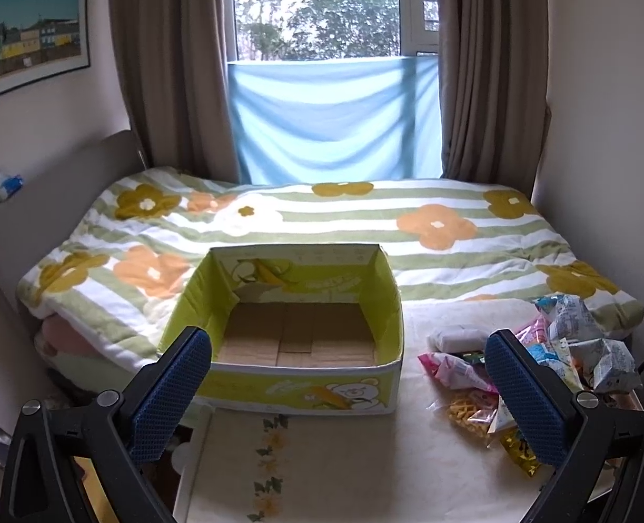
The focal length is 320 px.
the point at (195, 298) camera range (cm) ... 49.4
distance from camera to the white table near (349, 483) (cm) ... 33.3
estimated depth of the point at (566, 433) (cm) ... 5.9
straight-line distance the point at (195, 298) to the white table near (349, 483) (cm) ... 35.6
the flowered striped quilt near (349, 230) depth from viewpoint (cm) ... 116.7
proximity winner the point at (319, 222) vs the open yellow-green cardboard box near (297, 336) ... open yellow-green cardboard box near (297, 336)
